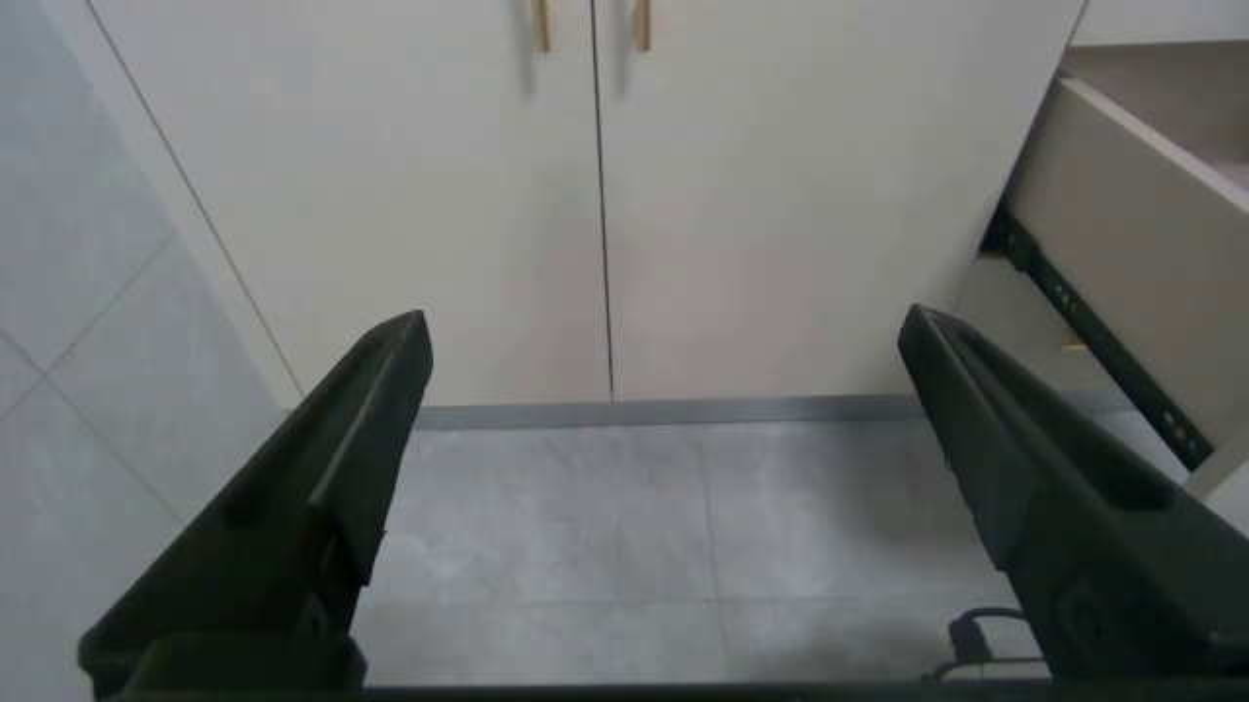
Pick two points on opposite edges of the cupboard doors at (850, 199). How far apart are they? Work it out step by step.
Physical size ≈ 41.5 cm
Edge pixels: (604, 199), (996, 199)
Size in pixels = 996 - 604 = 392 px
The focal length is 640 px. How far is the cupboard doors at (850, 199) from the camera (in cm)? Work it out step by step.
Distance from the camera = focal length × physical size / size in pixels = 640 × 41.5 / 392 = 67.8 cm
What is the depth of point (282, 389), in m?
0.835
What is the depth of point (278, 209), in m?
0.652
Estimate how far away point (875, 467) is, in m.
0.926
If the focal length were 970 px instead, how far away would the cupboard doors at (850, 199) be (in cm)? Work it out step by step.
Distance from the camera = focal length × physical size / size in pixels = 970 × 41.5 / 392 = 102.7 cm
